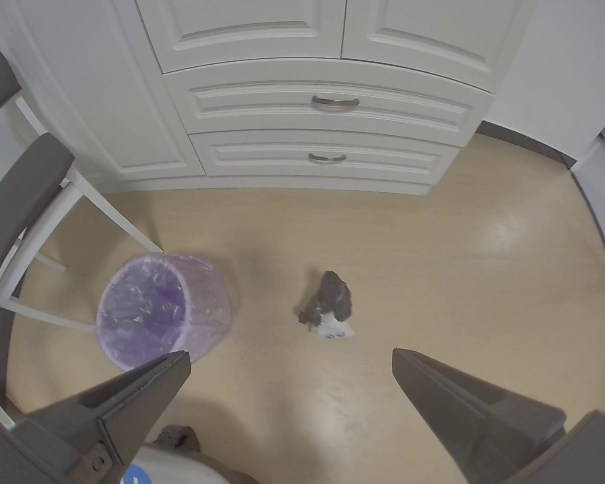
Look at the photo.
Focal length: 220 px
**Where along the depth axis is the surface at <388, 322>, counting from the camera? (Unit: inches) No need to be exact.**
about 23 in

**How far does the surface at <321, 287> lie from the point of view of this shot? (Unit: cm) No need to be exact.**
about 48 cm

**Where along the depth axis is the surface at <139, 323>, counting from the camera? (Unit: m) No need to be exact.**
about 0.39 m

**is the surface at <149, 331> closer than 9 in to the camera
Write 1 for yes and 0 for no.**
0

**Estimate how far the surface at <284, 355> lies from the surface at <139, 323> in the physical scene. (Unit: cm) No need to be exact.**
about 36 cm

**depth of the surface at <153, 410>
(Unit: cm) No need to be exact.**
about 6 cm

